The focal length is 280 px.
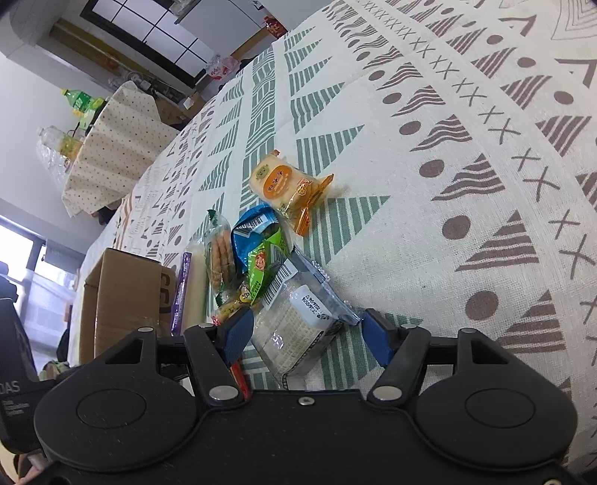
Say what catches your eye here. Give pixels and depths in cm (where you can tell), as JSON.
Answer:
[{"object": "cloth-covered stand", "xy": [116, 145], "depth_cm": 76.1}, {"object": "clear white-filled packet", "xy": [299, 321]}]

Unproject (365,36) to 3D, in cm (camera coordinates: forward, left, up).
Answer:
(26.8, -7.4, 25.9)

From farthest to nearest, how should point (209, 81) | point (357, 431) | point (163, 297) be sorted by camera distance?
point (209, 81) → point (163, 297) → point (357, 431)

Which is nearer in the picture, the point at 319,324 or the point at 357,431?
the point at 357,431

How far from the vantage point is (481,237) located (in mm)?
127

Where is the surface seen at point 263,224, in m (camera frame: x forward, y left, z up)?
(0.214, 0.033, 0.017)

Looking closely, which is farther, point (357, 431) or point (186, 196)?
point (186, 196)

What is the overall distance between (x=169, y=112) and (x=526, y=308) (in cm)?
254.5

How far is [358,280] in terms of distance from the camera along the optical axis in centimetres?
16.7

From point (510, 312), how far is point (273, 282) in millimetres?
139

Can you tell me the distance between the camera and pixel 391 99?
207mm

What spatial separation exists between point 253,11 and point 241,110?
233.8cm

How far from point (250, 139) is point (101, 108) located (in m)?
0.849

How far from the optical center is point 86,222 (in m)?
1.421

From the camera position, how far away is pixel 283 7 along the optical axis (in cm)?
104.5

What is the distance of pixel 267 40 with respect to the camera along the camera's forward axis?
1.907 m

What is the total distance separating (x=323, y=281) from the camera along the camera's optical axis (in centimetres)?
15.9

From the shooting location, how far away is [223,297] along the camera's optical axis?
0.713 ft
